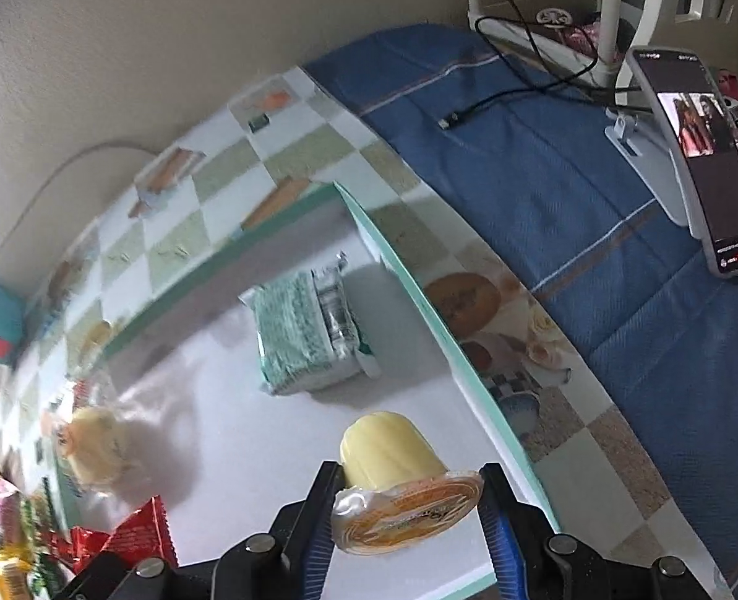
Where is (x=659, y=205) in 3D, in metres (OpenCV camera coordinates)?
(0.197, -0.078, 0.204)

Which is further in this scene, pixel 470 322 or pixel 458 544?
pixel 470 322

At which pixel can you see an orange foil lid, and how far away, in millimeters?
(397,493), 85 millimeters

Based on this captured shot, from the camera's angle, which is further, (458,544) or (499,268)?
(499,268)

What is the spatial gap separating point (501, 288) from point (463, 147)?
12.4cm

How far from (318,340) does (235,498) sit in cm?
10.3

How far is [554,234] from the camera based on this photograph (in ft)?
0.69

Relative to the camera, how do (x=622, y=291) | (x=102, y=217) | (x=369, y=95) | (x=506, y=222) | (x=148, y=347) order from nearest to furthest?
(x=622, y=291), (x=506, y=222), (x=148, y=347), (x=369, y=95), (x=102, y=217)

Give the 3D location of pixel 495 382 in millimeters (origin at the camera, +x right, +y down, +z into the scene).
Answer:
(63, 40, 181)

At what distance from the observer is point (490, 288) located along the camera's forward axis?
20.5 centimetres

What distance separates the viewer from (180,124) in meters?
0.38

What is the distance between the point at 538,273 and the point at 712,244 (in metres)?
0.12

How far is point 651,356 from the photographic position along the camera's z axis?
16.3 cm

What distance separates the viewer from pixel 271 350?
7.41 inches

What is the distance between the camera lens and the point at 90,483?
183mm

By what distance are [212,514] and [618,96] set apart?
43.6 centimetres

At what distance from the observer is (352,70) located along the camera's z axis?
0.36m

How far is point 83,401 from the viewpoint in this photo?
0.20 metres
